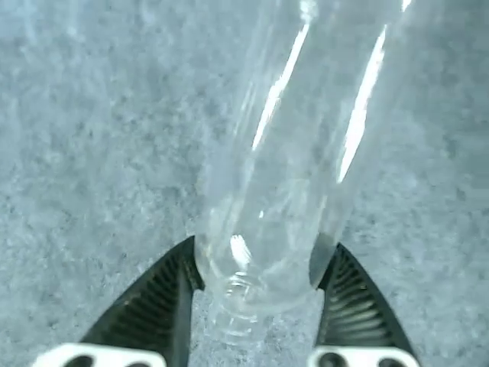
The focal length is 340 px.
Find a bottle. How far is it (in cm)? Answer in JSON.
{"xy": [322, 37], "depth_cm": 17.0}
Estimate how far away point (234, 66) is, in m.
0.19
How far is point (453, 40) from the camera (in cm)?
21.2
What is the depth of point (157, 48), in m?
0.19
